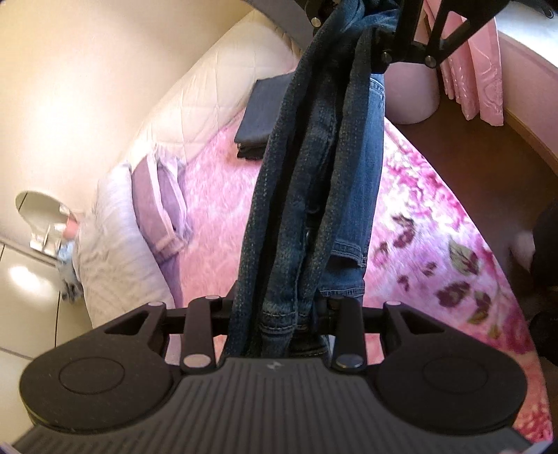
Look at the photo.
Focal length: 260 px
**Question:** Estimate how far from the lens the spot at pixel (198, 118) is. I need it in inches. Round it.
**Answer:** 37 in

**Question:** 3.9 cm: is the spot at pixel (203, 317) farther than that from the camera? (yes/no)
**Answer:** Yes

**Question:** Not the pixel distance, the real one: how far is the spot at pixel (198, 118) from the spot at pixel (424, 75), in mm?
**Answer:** 970 mm

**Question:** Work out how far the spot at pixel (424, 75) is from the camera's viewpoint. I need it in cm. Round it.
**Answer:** 84 cm

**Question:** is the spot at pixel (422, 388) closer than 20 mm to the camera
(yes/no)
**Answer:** No

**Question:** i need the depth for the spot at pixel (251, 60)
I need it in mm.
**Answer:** 836 mm

